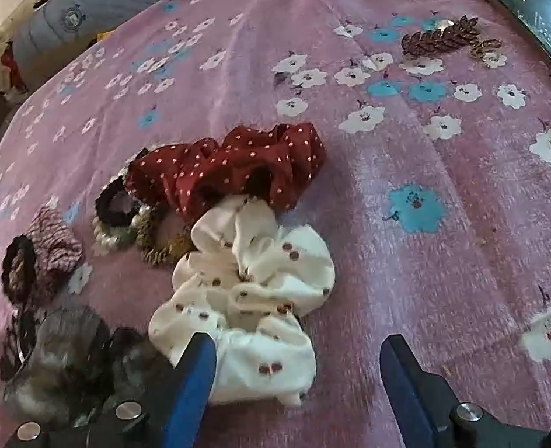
Q1. Between the point at column 82, row 131 and the point at column 241, row 42, which is at greater depth? Return JSON.
A1. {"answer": "point at column 82, row 131"}

Q2. Which of the point at column 81, row 146 and the point at column 102, row 356 is the camera farther from? Return JSON.
A2. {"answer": "point at column 81, row 146"}

Q3. Give me the depth of the point at column 546, row 299. (Unit: centimetres) Return JSON.
A3. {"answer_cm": 11.4}

Q4. Am I right that the point at column 121, row 323 is closer to the camera than the point at column 15, row 122, or not? Return JSON.
A4. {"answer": true}

